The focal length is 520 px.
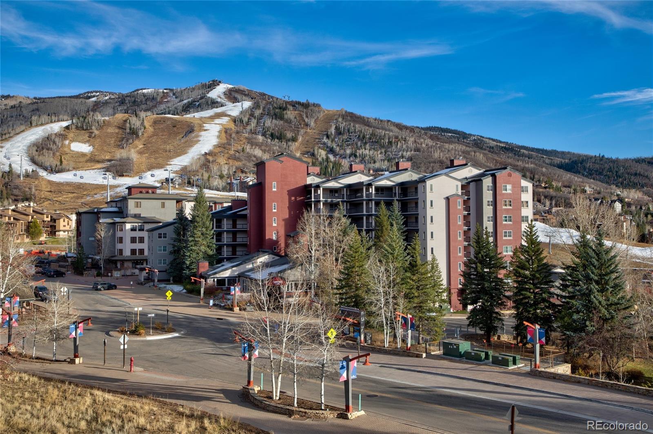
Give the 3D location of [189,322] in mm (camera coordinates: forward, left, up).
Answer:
(45844, 12124, -9351)

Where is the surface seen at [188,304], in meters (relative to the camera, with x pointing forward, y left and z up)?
(56.34, 15.08, -9.53)

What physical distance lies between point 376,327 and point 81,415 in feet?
76.7

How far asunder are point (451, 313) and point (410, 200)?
52.3 ft

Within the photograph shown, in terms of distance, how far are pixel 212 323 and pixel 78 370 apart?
16.5 meters

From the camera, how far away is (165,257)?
77.7 m

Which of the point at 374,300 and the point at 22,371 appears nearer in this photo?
the point at 22,371

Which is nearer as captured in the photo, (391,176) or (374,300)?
(374,300)

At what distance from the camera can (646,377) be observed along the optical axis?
34.3 meters

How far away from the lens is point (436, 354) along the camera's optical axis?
1314 inches

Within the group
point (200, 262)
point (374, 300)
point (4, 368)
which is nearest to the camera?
point (4, 368)

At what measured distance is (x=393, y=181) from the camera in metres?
70.5

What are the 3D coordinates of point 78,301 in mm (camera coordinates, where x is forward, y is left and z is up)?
(56688, 27272, -9233)

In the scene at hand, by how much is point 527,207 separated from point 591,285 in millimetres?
42231

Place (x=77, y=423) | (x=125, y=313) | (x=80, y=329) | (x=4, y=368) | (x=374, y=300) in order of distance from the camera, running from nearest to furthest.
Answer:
(x=77, y=423)
(x=4, y=368)
(x=80, y=329)
(x=374, y=300)
(x=125, y=313)

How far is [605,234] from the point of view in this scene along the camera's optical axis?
38.3 metres

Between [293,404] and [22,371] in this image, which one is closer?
[293,404]

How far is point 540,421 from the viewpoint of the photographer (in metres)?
20.0

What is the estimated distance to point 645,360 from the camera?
126ft

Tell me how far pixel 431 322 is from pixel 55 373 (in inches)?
1014

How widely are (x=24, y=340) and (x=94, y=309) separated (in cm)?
1715

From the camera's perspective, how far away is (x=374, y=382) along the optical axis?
26578 mm

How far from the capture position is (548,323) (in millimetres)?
39656
